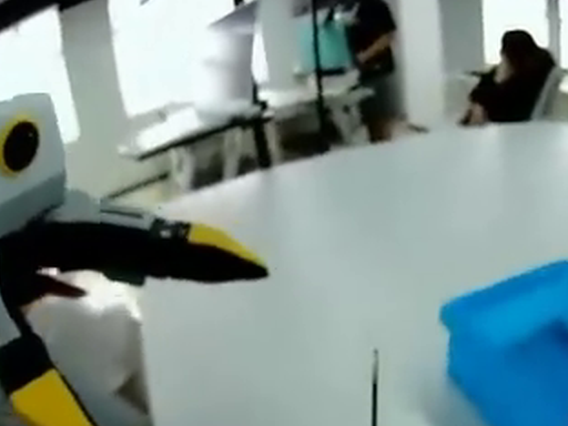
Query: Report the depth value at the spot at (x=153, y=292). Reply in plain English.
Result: It's 0.407 m away.
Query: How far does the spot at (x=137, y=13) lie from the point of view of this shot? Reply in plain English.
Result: Roughly 3.469 m from the viewpoint.
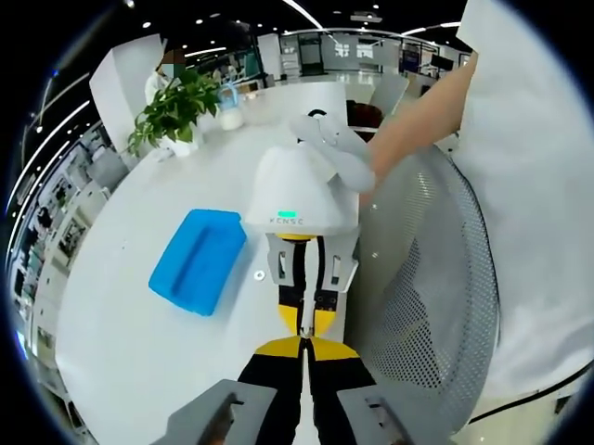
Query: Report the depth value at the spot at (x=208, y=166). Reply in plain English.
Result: It's 0.517 m away.
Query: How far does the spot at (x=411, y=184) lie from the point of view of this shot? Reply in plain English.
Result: Roughly 0.247 m from the viewpoint.
